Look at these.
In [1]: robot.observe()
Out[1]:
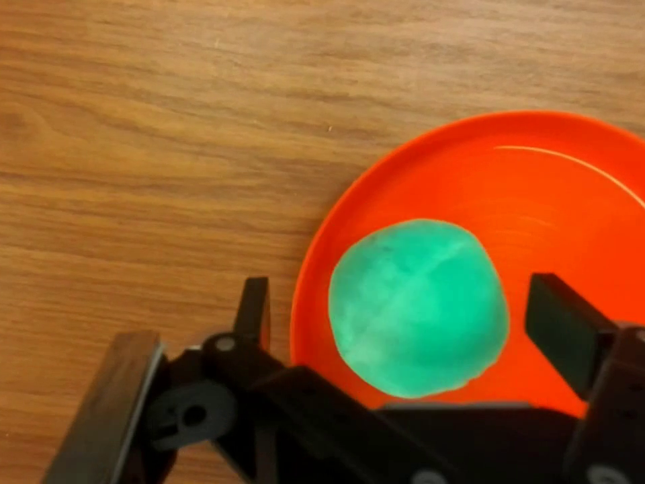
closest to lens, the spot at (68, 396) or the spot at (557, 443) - the spot at (557, 443)
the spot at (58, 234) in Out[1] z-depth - 22.8 centimetres
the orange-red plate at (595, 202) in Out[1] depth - 22.5 centimetres
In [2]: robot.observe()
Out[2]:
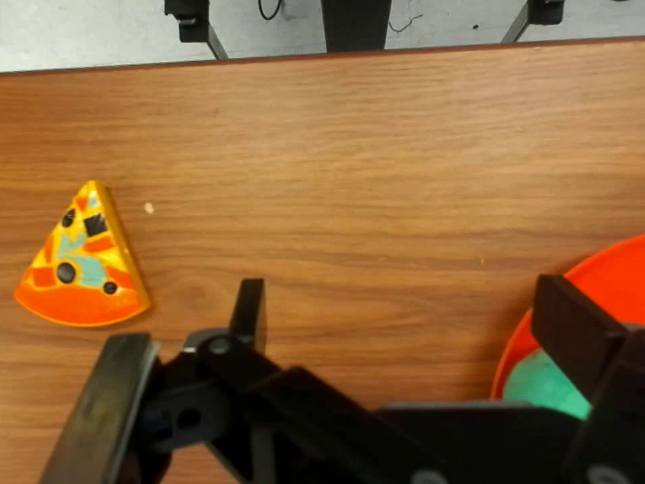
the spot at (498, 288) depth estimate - 24.7 centimetres
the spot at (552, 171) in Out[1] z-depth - 22.4 centimetres
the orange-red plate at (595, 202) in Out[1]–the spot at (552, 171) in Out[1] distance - 2.4 centimetres
